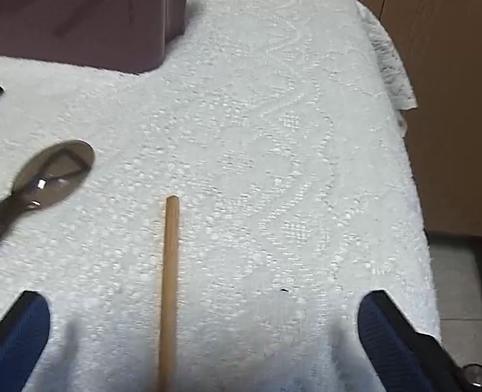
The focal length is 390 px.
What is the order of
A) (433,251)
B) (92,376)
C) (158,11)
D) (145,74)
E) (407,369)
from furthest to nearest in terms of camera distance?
1. (433,251)
2. (145,74)
3. (158,11)
4. (92,376)
5. (407,369)

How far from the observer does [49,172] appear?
18.0 cm

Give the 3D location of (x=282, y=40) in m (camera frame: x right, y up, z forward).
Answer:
(0.034, 0.121, 0.290)

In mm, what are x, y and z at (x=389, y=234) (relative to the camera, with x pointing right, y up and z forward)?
(73, -19, 182)

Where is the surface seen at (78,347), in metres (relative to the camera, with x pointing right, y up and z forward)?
(-0.060, -0.058, 0.131)

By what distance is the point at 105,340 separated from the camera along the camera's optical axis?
0.442 feet

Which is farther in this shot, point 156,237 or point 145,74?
point 145,74

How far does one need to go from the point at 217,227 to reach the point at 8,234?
3.83 inches

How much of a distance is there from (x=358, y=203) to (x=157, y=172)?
102 millimetres

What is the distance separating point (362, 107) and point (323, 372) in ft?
0.560

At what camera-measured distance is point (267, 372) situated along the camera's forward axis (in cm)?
13.5

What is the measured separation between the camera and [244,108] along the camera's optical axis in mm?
229

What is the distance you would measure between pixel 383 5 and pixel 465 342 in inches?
26.24

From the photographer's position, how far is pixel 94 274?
15.2cm

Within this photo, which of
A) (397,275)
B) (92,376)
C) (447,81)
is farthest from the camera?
(447,81)

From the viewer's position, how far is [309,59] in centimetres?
27.4

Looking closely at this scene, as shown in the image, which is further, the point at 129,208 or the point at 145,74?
the point at 145,74

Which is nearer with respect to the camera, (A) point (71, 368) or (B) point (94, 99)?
(A) point (71, 368)

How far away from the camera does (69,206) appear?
6.73 inches

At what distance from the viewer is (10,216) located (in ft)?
0.521

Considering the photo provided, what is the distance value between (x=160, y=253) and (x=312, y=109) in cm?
13.3

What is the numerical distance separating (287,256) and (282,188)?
39 mm

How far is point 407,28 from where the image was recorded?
0.419 meters
